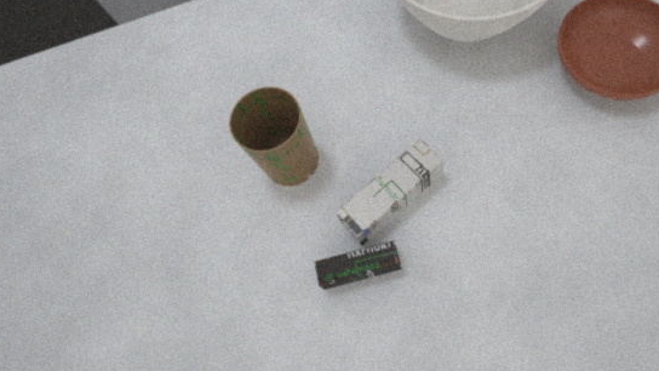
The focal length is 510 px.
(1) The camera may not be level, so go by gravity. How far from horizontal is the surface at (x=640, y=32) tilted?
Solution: 32°
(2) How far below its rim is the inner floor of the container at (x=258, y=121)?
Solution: 5.5 centimeters
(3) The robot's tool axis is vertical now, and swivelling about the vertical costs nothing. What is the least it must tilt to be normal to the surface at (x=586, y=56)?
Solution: 1°
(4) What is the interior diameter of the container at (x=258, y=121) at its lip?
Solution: 4.2 centimeters
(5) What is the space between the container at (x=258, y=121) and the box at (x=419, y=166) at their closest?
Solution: 3.9 centimeters
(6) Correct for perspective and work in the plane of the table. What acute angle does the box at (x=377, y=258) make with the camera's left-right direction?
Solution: 12°
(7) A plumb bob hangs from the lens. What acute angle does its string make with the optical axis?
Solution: 22°
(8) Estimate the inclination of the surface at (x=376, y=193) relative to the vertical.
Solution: 90°
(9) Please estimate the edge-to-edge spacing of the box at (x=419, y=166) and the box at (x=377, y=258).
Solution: 0.6 centimeters
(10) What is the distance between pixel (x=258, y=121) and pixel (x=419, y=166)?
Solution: 11.0 centimeters
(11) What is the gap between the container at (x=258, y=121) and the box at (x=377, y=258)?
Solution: 6.0 centimeters
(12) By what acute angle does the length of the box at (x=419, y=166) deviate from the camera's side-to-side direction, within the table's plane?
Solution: 40°
